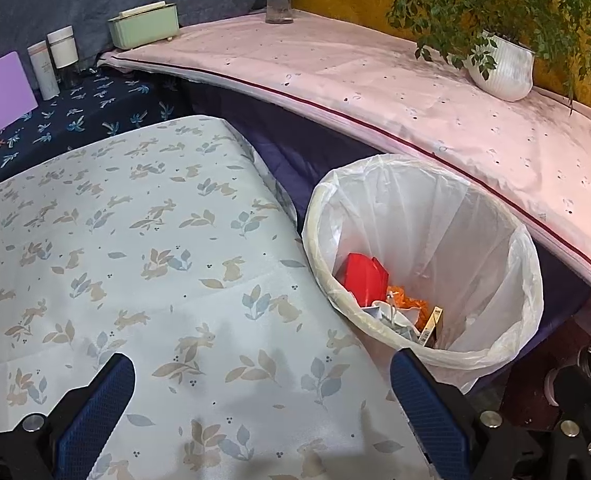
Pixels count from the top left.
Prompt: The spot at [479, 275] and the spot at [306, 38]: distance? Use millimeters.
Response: 713 mm

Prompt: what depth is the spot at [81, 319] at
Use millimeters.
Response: 216 mm

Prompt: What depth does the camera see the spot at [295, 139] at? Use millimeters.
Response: 685 mm

